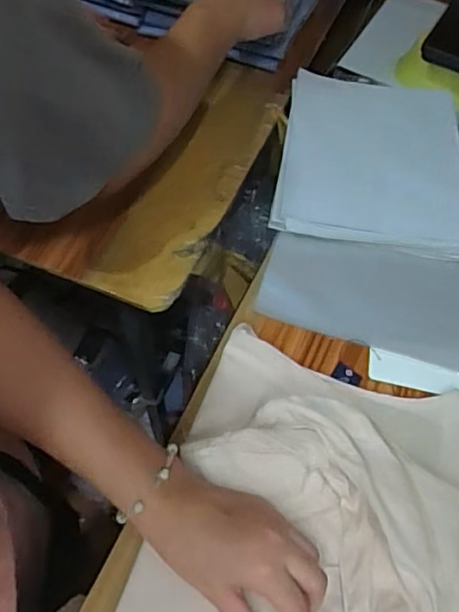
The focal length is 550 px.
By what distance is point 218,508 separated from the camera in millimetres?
384

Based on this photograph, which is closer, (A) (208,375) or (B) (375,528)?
(B) (375,528)

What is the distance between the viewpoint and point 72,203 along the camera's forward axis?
1.438 feet

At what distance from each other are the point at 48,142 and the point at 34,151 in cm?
1.2

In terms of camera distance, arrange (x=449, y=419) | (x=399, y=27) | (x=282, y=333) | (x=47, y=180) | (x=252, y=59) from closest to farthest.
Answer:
(x=47, y=180), (x=449, y=419), (x=282, y=333), (x=252, y=59), (x=399, y=27)

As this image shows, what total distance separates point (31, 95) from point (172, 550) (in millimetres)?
314

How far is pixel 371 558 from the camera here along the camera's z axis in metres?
0.416

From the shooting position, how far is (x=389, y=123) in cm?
67.2

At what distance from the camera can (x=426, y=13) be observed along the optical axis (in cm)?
83.2

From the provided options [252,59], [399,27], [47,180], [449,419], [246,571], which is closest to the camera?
[246,571]

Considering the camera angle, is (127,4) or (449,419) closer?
(449,419)

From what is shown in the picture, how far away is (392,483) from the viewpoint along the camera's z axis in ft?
1.365

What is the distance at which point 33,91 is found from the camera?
0.359 m

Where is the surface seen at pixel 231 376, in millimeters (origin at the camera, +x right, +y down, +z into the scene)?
(2, 62, 497)

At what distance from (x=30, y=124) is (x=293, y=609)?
1.209 feet

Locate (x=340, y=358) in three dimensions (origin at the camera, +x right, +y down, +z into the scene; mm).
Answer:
(103, 48, 516)

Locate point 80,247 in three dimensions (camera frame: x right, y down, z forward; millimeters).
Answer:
(-154, -61, 571)

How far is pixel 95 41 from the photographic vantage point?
35.6 cm

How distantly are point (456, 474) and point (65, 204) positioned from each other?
38.4 cm

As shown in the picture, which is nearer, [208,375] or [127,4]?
[208,375]

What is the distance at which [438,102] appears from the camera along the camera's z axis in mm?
672

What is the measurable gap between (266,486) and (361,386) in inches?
5.36

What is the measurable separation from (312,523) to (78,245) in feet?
1.133
